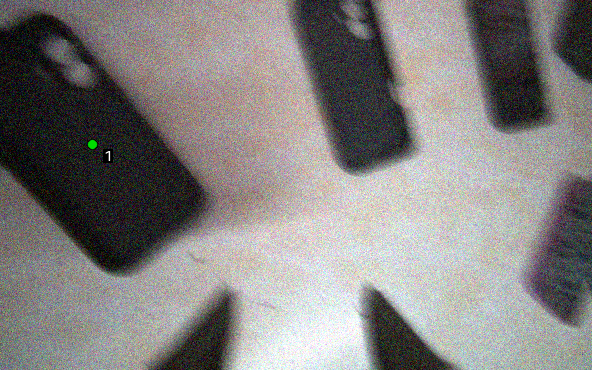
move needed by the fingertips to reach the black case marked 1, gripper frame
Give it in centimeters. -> left: 13.4 cm, then up: 4.8 cm, then forward: 7.3 cm
